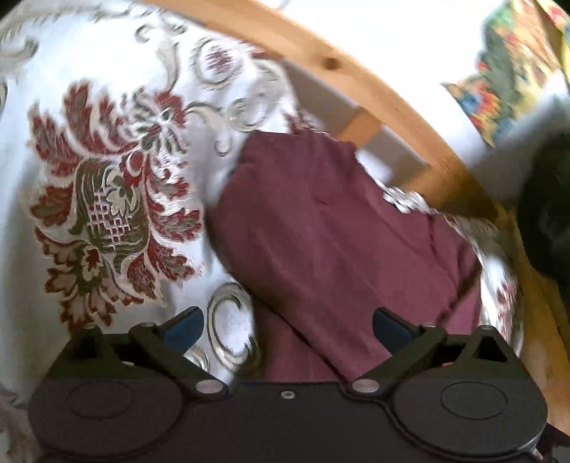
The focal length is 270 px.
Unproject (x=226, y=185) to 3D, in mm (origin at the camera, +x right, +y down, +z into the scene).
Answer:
(-57, -55, 236)

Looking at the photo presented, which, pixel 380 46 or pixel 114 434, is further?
pixel 380 46

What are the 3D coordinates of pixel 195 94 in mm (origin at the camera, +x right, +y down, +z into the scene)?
(-87, -141, 211)

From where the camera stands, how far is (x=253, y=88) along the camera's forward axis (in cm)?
26.7

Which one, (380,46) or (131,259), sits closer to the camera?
(131,259)

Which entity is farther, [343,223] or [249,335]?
[343,223]

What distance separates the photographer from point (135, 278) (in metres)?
0.156

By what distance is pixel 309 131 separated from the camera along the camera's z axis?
32.5 cm

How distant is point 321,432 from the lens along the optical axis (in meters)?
0.044

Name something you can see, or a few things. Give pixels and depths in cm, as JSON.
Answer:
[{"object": "maroon garment", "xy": [338, 228], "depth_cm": 29.1}, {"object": "patterned bedspread", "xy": [106, 185], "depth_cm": 13.8}]

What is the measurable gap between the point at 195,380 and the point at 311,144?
310mm

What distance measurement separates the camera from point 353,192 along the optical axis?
34.7 centimetres

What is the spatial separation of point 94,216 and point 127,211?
0.089 ft

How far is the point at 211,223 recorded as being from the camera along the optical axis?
0.214 meters

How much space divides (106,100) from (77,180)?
0.211ft

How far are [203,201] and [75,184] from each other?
115 millimetres

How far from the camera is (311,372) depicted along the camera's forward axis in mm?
201

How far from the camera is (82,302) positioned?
0.118 m
